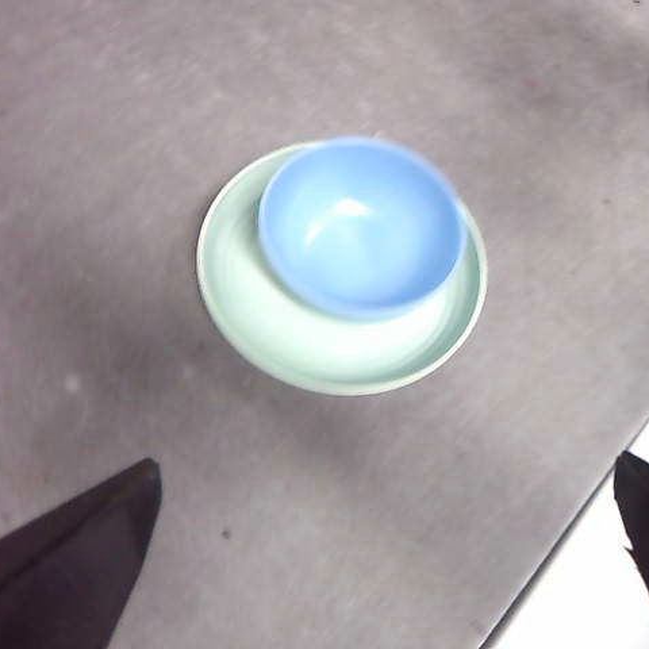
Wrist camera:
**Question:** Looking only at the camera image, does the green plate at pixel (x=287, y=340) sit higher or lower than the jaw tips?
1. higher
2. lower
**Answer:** 1.

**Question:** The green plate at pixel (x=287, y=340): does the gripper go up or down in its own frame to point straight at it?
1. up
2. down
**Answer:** 2.

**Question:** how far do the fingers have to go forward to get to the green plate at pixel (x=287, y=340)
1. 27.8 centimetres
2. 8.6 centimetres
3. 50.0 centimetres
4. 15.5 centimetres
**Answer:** 1.

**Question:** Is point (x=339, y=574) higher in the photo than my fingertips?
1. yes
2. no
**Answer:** 2.

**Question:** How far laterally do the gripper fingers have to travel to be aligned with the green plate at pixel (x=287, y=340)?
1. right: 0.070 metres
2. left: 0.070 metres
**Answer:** 2.

